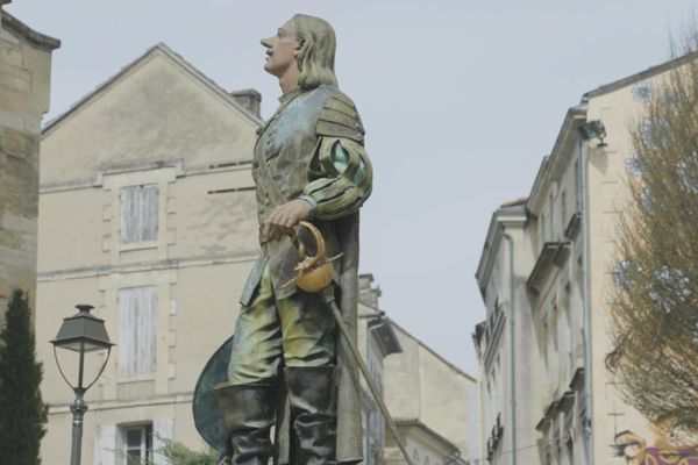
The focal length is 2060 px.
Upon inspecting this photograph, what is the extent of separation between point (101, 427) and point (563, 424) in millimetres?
10925

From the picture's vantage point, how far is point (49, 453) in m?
45.0

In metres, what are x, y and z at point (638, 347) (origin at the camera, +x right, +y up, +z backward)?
(3.75, -1.49, -26.67)

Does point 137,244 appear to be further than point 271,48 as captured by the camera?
Yes

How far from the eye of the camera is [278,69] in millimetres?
8852

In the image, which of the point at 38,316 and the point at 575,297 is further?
the point at 38,316

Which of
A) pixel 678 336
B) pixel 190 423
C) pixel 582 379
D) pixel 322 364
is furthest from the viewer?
pixel 190 423

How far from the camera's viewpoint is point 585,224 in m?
35.7

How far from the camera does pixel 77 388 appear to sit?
61.6 feet

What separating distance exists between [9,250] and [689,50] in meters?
10.5

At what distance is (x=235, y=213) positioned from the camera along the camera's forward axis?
149ft

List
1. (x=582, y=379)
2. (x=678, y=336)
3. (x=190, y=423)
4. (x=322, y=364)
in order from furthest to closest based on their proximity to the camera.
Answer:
(x=190, y=423) → (x=582, y=379) → (x=678, y=336) → (x=322, y=364)

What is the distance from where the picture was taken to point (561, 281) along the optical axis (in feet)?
130

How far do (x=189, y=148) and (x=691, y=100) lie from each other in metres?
20.2

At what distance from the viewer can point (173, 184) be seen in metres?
46.0

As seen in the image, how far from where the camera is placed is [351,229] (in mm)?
8594

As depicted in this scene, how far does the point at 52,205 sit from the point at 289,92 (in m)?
39.2

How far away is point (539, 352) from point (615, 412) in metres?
10.2

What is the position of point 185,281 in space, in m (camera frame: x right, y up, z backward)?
(-3.62, -1.10, -45.59)

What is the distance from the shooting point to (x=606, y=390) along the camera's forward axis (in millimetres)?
34875

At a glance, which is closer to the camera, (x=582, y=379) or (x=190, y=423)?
(x=582, y=379)

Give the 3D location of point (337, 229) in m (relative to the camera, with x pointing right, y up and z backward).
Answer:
(-0.05, 0.01, -8.59)

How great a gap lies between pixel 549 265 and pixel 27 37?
17.9m
